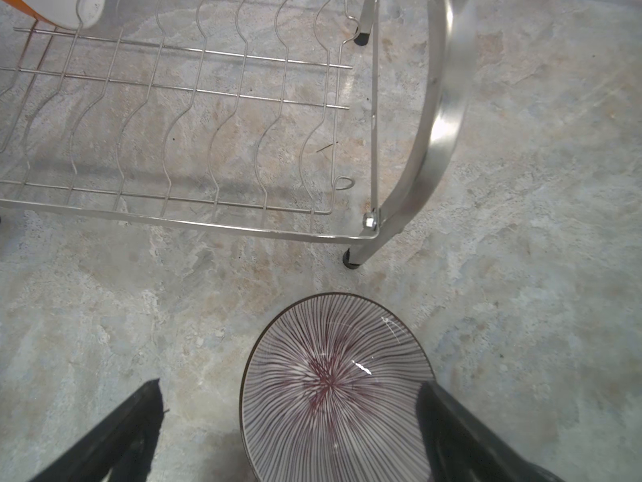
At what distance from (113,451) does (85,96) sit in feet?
1.02

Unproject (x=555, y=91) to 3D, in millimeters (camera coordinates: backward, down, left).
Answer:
(-316, -147, -243)

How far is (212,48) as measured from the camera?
27.1 centimetres

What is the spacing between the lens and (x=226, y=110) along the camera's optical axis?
0.836 ft

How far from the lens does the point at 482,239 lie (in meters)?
0.26

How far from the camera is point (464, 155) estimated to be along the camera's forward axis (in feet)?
0.91

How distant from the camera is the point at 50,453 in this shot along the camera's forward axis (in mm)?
166

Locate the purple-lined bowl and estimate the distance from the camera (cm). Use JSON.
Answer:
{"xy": [334, 388], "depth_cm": 16.6}

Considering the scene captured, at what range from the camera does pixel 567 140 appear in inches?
11.81

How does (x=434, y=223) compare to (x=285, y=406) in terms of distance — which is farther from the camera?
(x=434, y=223)

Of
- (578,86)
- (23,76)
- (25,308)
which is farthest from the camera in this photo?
(578,86)

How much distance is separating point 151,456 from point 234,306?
13.8cm

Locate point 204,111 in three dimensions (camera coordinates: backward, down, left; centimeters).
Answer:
(-25.1, -11.8, 11.4)

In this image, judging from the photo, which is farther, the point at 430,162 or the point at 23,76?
the point at 23,76

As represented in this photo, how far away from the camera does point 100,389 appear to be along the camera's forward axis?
0.18m

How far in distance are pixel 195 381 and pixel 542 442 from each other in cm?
26.1

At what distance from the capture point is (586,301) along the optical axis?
0.26 metres

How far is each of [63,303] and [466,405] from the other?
0.32 m
